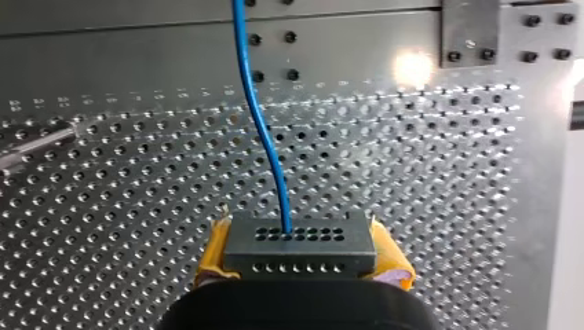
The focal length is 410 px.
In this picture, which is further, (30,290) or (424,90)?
(30,290)

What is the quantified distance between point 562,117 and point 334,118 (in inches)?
8.45

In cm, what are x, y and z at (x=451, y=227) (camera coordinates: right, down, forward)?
(15.6, 5.1, 41.2)

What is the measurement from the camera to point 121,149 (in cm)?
37.0

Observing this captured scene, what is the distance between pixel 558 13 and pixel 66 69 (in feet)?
1.389

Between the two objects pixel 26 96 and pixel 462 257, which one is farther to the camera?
pixel 462 257

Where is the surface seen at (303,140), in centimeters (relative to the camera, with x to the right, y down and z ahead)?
(0.9, -3.3, 37.6)

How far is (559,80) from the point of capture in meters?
0.378

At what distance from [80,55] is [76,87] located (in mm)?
26

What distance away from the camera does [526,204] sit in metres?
0.408

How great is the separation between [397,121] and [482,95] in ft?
0.263

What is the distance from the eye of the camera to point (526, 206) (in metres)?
0.409

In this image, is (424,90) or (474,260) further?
(474,260)

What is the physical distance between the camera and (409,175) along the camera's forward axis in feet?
1.286

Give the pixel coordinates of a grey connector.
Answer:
[299,244]

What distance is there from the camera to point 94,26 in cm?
33.9

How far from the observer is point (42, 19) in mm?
334

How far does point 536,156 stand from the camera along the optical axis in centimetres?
39.6

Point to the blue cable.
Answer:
(263,125)
